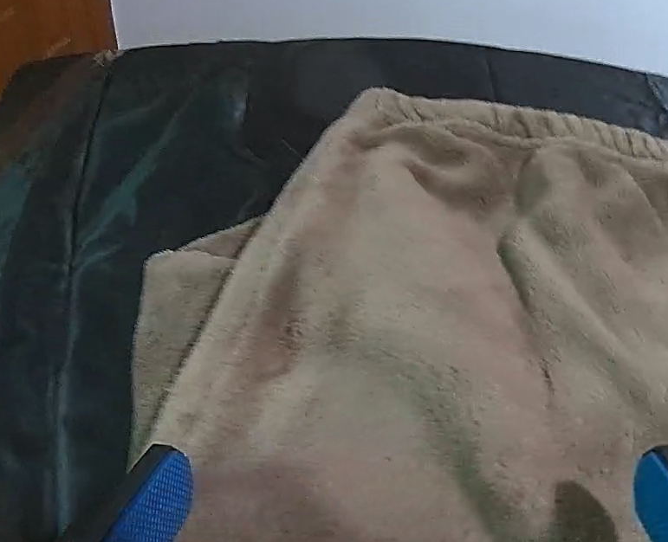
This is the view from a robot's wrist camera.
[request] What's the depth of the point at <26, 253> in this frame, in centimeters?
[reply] 25 cm
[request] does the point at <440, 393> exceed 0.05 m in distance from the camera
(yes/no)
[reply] Yes
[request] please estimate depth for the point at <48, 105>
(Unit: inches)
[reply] 15 in
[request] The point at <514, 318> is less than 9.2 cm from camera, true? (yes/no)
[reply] No
